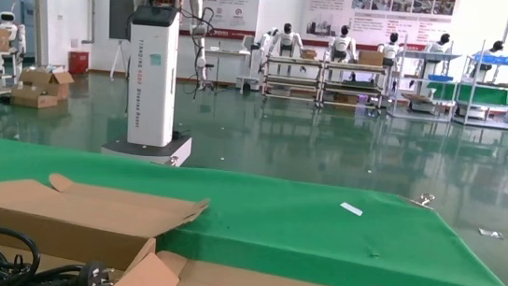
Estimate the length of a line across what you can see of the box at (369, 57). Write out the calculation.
Actual size ≈ 35.4 cm
Edge pixels: (358, 56), (382, 59)
Size in the image = √((382 − 358)² + (59 − 56)²) = 24 px
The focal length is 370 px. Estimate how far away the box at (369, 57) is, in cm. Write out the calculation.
Depth = focal length × actual size ÷ size in the image = 370 × 35.4 ÷ 24 = 545.8 cm
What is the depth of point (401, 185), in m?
2.974
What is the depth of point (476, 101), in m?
5.090
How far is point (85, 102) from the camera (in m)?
5.118
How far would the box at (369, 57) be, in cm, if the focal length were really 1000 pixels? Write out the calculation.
Depth = focal length × actual size ÷ size in the image = 1000 × 35.4 ÷ 24 = 1475.0 cm
